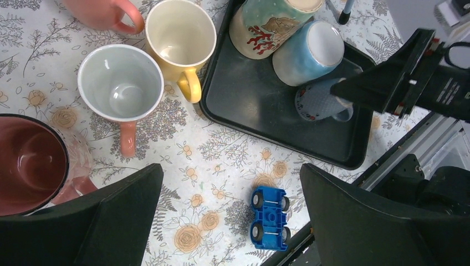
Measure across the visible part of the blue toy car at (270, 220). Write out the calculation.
Physical size ~ 9.3 cm
Opposite edges: (269, 249), (272, 188)
Apparent size = sqrt((272 - 269)**2 + (249 - 188)**2) = 61 px
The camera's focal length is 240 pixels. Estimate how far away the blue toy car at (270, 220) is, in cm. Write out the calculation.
Depth = focal length * physical size / apparent size = 240 * 9.3 / 61 = 36.6 cm
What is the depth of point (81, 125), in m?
0.32
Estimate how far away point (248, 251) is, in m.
0.39
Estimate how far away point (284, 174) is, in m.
0.42
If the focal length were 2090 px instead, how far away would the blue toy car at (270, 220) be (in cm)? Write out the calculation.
Depth = focal length * physical size / apparent size = 2090 * 9.3 / 61 = 318.6 cm
